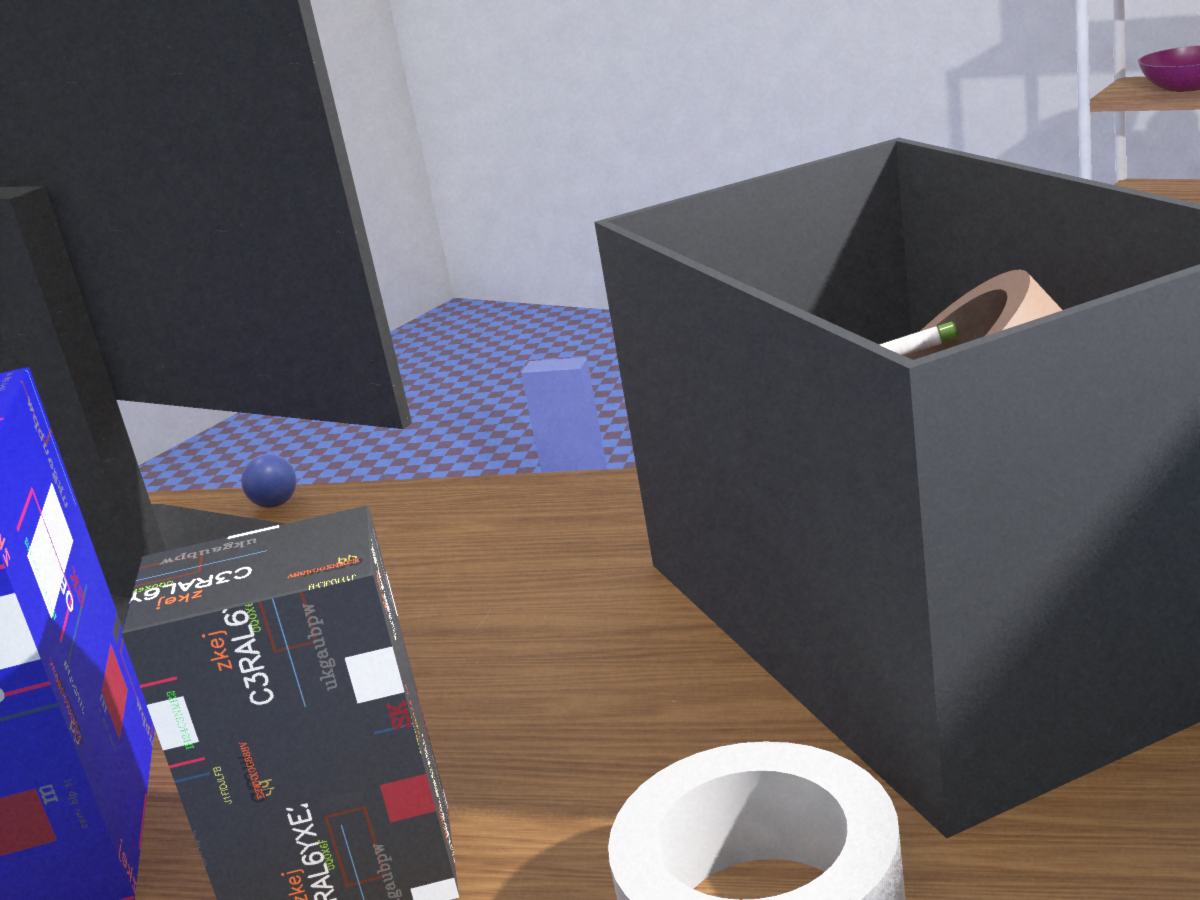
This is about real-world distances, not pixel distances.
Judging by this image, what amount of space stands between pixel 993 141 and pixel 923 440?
9.408ft

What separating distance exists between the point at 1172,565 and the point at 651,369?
285mm

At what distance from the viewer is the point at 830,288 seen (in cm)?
83.9

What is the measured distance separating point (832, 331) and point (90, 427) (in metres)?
0.503

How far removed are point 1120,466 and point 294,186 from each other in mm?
419

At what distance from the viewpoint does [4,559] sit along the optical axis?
0.581 m

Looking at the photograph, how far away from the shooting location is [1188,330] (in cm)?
56.0

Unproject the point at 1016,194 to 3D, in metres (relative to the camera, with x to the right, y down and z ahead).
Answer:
(0.220, -0.135, 0.735)

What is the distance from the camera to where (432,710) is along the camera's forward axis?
75.6 cm

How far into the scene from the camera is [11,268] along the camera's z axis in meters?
0.823

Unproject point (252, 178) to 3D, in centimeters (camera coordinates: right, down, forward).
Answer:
(-18.1, -14.1, 72.4)

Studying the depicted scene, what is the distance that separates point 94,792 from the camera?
0.629 m

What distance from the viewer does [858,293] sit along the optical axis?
84.8 cm

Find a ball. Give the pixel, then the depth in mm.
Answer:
(268, 480), 1010 mm

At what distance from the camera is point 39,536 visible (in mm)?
644

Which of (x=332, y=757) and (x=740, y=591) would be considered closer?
(x=332, y=757)

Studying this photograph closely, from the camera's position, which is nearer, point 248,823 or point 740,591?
point 248,823

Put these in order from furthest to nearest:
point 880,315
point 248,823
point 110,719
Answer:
point 880,315, point 110,719, point 248,823
